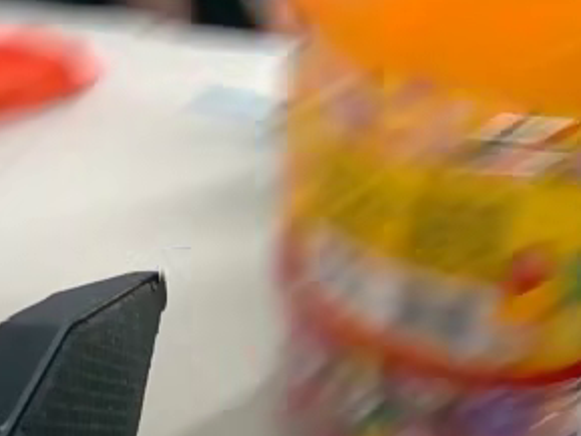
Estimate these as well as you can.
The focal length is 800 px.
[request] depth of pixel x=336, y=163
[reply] Roughly 23.5 cm.
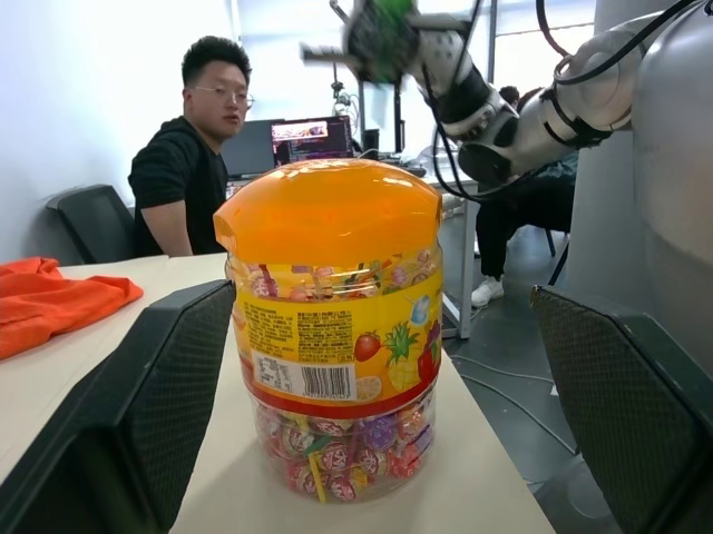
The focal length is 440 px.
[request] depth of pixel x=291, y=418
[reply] Roughly 24.4 cm.
